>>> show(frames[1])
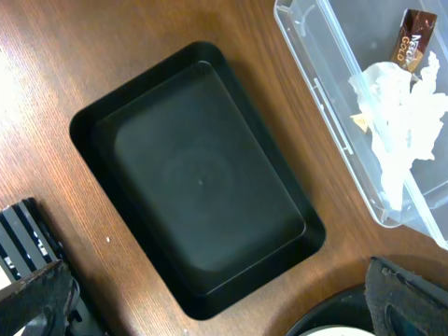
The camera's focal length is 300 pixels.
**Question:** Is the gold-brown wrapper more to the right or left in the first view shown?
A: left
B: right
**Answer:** B

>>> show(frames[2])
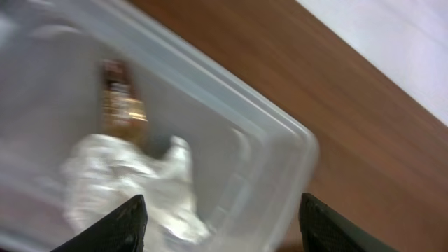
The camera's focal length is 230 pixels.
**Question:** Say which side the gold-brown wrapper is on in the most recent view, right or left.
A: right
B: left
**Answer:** B

